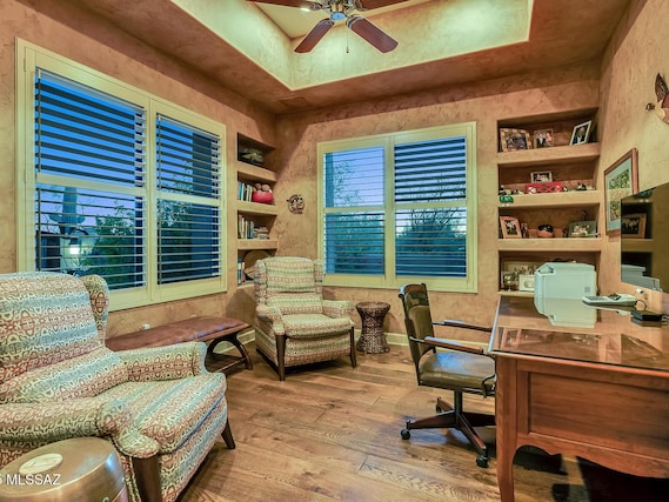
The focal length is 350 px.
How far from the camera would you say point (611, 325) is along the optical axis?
1.73 meters

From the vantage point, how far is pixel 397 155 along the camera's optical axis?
425 centimetres

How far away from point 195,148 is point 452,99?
2883 mm

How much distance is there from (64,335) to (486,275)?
12.1ft

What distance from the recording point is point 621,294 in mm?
2522

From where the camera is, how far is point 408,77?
3746 mm

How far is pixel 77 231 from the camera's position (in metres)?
2.62

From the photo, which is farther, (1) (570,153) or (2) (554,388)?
(1) (570,153)

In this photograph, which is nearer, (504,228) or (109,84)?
(109,84)

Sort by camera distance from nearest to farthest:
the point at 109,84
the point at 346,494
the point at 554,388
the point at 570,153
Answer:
the point at 554,388, the point at 346,494, the point at 109,84, the point at 570,153

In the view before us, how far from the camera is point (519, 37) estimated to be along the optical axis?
3.09 metres

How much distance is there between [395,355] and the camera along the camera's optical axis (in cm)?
383

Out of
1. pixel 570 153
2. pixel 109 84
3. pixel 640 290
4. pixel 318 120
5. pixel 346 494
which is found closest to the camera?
pixel 346 494

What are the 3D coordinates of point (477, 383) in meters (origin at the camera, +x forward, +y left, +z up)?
(1.91, -0.78, -0.72)

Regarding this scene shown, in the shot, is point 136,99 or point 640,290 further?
point 136,99

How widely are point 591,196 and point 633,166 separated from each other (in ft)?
3.22

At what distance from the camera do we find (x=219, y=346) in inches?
154

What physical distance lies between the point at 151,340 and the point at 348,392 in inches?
62.5

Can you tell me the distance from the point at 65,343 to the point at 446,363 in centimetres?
206

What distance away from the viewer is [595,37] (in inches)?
117

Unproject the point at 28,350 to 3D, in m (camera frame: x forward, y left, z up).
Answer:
(1.57, 1.37, -0.45)

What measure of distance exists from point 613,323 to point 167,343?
9.12 feet

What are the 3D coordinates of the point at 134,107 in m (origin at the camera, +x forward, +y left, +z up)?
(3.04, 1.73, 1.24)
